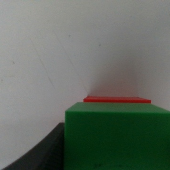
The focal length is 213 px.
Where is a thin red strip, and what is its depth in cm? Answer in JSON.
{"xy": [117, 99], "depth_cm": 18.8}
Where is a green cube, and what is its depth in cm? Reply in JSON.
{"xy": [118, 137], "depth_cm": 10.0}
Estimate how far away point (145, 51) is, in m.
0.199
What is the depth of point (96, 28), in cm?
19.6
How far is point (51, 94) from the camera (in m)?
0.197
